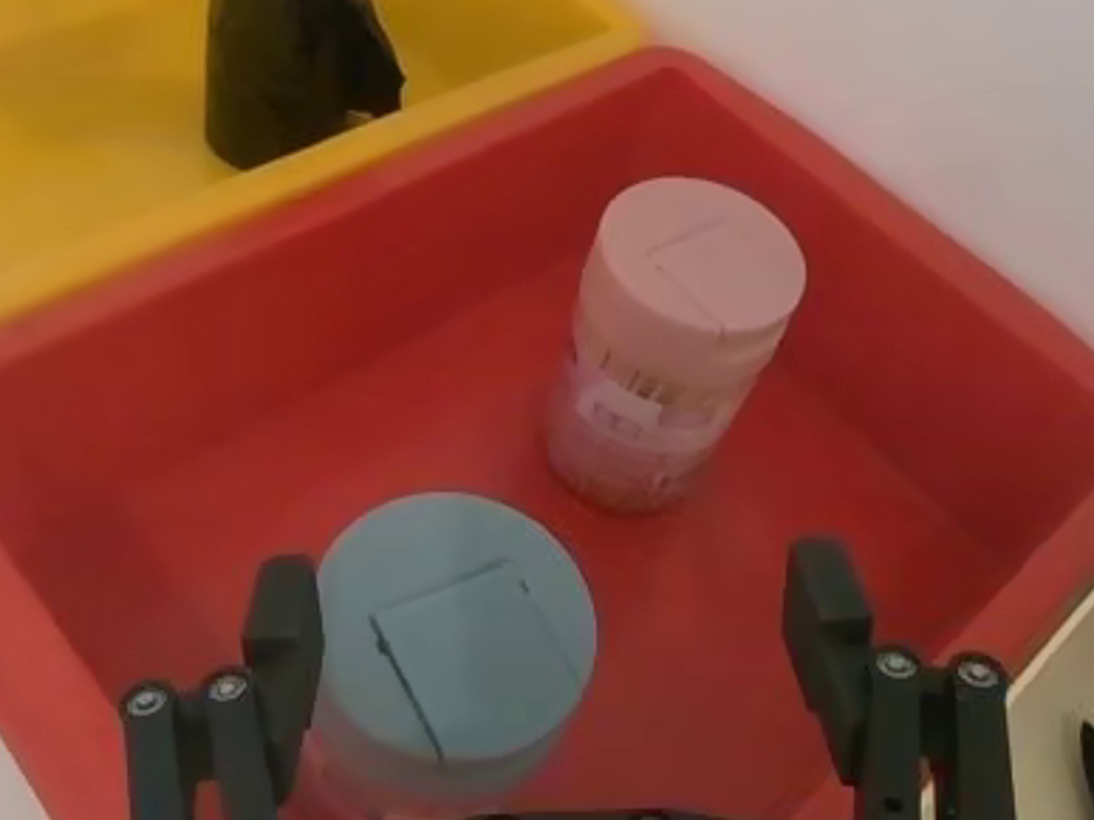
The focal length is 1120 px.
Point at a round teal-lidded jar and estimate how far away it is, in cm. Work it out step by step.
Location: (448, 660)
Edges: (450, 801), (462, 493)
Size in the image = √((462 - 450)² + (801 - 493)²) = 308 px
Physical size ≈ 5.1 cm
Distance = focal length × physical size / size in the image = 1120 × 5.1 / 308 = 18.5 cm
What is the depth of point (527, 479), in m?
0.301
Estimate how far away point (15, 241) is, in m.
0.325
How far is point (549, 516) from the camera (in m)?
0.296
